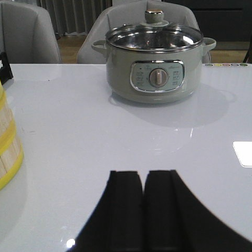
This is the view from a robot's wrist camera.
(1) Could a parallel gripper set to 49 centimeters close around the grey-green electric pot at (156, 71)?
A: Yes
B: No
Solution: A
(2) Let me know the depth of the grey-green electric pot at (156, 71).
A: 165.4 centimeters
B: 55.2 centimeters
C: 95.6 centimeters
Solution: B
